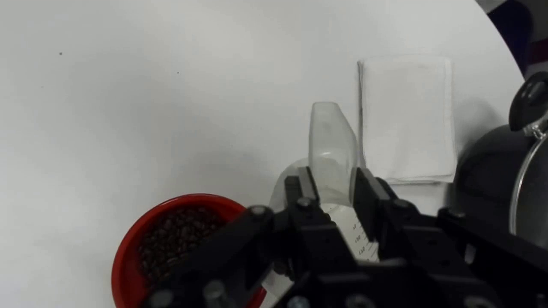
**Question:** Wider than 300mm? I mean the white cloth. Write 1 for yes and 0 for no.
**Answer:** 0

**Question:** Looking at this photo, what's the depth of the black pot? Measure in mm. Use a full sentence.
**Answer:** From the lens, the black pot is about 398mm away.

